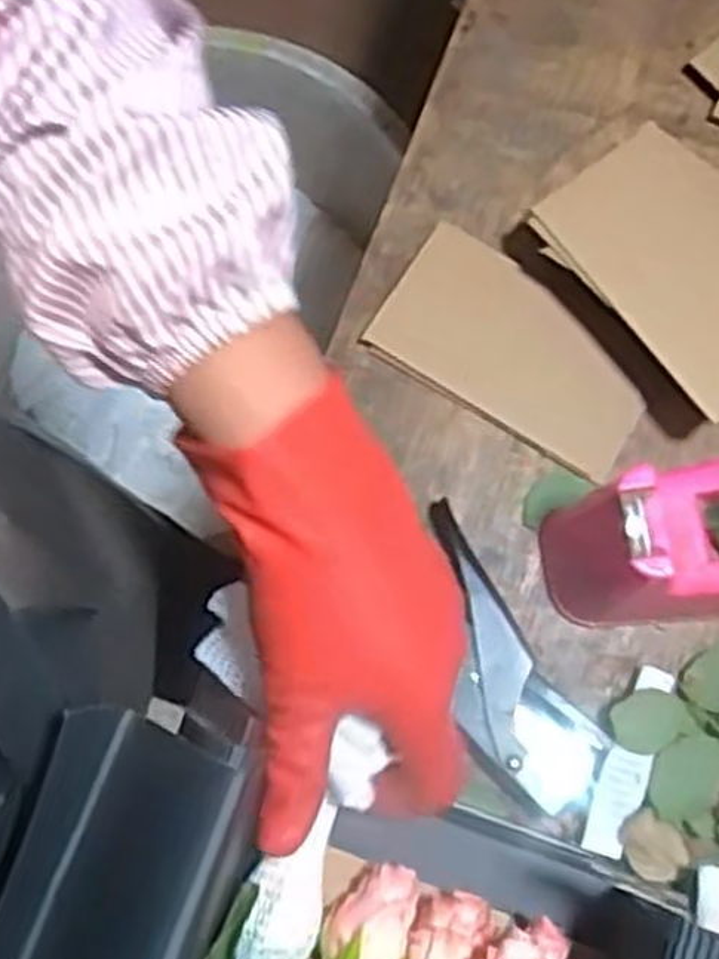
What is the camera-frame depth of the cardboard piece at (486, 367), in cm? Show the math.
Edge pixels: (396, 281), (635, 428)
Real size across the view ≈ 14.6 cm
Size in the image = √((635 - 396)² + (428 - 281)²) = 281 px
Focal length ≈ 1110 px
Depth = focal length · real size / size in the image = 1110 · 14.6 / 281 = 57.7 cm
